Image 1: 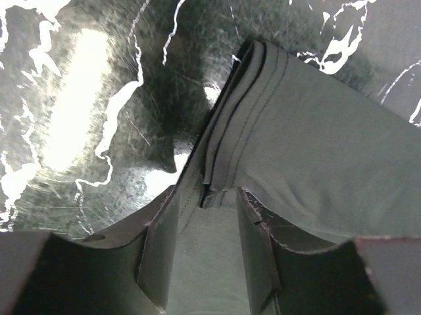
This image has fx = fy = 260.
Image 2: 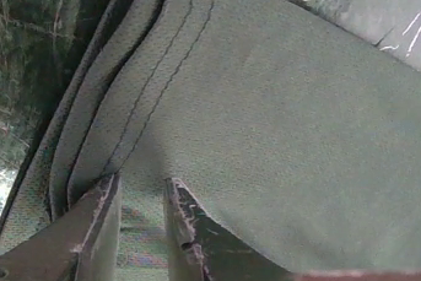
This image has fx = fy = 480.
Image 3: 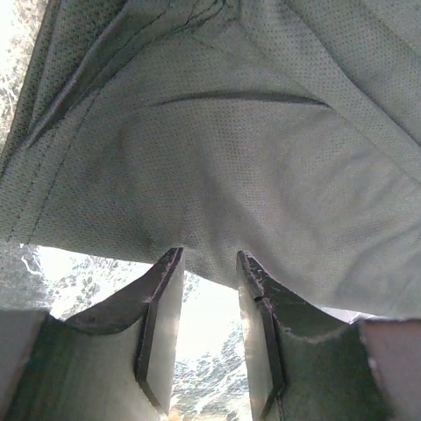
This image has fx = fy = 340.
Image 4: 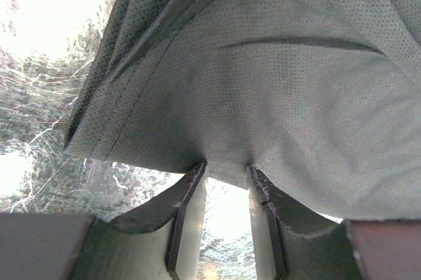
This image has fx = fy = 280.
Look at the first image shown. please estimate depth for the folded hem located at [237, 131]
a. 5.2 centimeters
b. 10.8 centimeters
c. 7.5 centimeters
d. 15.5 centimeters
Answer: d
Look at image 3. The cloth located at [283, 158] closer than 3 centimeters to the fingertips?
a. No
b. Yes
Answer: a
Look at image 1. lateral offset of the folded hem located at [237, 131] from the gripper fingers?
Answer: right 1.7 centimeters
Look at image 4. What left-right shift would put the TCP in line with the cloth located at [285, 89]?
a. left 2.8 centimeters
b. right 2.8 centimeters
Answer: b
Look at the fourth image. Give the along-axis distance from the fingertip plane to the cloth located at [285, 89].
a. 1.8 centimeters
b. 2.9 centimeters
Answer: a
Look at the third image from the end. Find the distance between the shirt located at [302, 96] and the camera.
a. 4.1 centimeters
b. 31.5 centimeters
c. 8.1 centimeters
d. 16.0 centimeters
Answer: d
